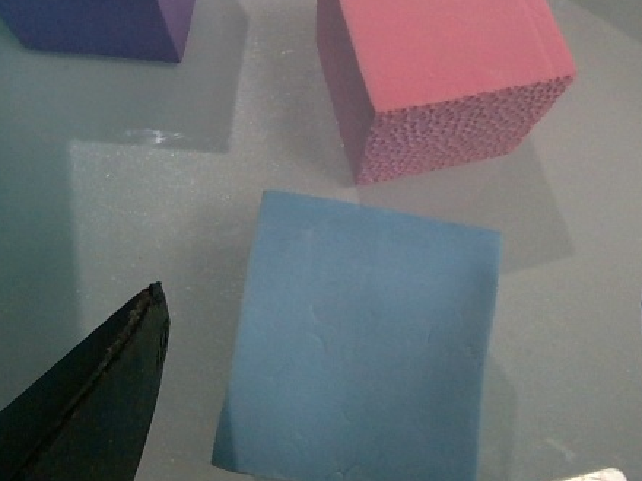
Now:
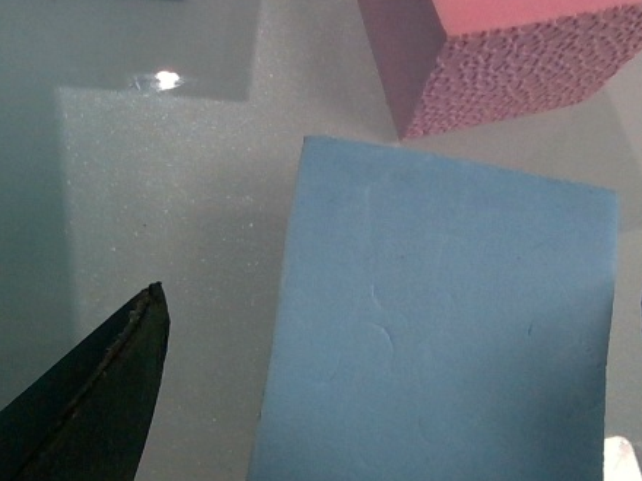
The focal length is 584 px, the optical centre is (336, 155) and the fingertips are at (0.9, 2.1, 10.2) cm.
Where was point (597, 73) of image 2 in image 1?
[512, 132]
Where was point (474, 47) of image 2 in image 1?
[399, 118]
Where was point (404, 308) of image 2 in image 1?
[335, 321]
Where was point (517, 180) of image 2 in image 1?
[422, 225]
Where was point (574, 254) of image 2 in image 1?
[465, 281]
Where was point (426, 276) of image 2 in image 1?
[352, 297]
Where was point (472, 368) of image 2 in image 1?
[383, 366]
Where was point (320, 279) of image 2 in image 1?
[271, 300]
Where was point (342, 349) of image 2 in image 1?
[286, 352]
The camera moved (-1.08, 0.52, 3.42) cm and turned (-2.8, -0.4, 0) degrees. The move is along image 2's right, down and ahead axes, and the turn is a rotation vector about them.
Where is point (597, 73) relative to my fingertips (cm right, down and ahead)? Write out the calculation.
In image 1: (512, 132)
Lens distortion: small
With the camera's turn undone = (512, 132) rotated by (2.8, 0.4, 0) degrees = (517, 103)
Shift in x = 517 - 597 = -80 px
Pixels from centre = 517 - 336 = 181 px
Depth = (focal length * move right - pixels from centre * move ahead) / shift = (584 * (-1.08) - 181 * 3.42) / (-80) = (-630.72 - 619.02) / (-80) = -1249.74 / (-80) = 15.6 cm
Right of the camera = (x - centre x) * depth / focal length = (597 - 336) * 15.6 / 584 = 7.0 cm
Down from the camera = (y - centre y) * depth / focal length = (73 - 155) * 15.6 / 584 = -2.2 cm
From the fingertips = (right, down, depth) - fingertips = (7.0, -2.2, 15.6) - (0.9, 2.1, 10.2) = (6.1, -4.3, 5.4) cm
Between the fingers? no
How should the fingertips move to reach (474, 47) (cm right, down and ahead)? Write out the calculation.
In image 1: (399, 118)
Lens distortion: small
With the camera's turn undone = (399, 118) rotated by (2.8, 0.4, 0) degrees = (403, 89)
Shift in x = 403 - 474 = -71 px
Pixels from centre = 403 - 336 = 67 px
Depth = (focal length * move right - pixels from centre * move ahead) / shift = (584 * (-1.08) - 67 * 3.42) / (-71) = (-630.72 - 229.14) / (-71) = -859.86 / (-71) = 12.1 cm
Right of the camera = (x - centre x) * depth / focal length = (474 - 336) * 12.1 / 584 = 2.9 cm
Down from the camera = (y - centre y) * depth / focal length = (47 - 155) * 12.1 / 584 = -2.2 cm
From the fingertips = (right, down, depth) - fingertips = (2.9, -2.2, 12.1) - (0.9, 2.1, 10.2) = (2.0, -4.3, 1.9) cm
Between the fingers? no
